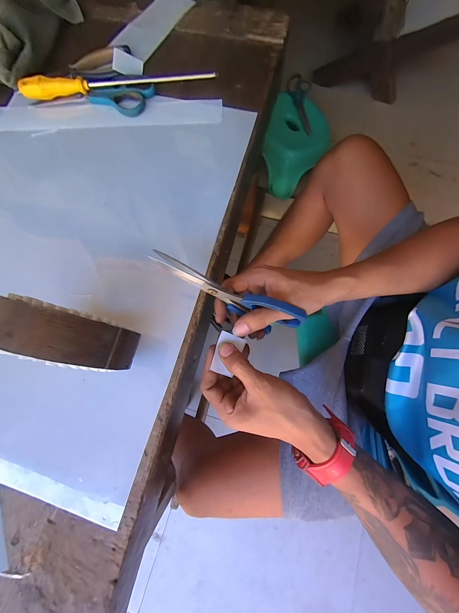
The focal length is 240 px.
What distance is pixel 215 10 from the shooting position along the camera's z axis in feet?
1.44

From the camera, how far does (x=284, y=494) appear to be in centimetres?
35.2

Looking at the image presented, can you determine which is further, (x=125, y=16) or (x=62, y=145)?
(x=125, y=16)

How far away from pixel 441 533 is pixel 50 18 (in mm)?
911

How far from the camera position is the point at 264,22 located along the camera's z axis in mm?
418

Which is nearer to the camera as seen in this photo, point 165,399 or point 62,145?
point 165,399

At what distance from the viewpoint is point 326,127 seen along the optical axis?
773 mm

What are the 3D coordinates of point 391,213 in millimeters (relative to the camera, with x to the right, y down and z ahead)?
(311, -178, 454)

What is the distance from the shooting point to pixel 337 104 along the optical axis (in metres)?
0.97

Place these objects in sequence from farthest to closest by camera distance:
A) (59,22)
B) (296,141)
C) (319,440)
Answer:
1. (296,141)
2. (59,22)
3. (319,440)

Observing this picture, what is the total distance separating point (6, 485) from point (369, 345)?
49.0cm

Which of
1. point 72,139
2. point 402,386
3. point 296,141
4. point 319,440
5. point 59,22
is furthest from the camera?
point 296,141

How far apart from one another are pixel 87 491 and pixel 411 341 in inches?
16.09

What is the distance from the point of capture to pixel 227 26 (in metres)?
0.42

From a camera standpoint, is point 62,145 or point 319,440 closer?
point 319,440

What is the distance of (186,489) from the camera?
15.17 inches

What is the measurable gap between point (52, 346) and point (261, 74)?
0.50m

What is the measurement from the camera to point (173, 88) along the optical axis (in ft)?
1.25

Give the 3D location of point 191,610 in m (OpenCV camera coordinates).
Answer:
(-0.115, 0.934, 0.737)

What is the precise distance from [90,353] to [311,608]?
1.08 m

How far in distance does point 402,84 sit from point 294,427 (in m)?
1.33

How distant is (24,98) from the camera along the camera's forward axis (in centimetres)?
38.9

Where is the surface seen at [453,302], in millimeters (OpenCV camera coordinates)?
(263, -5, 277)
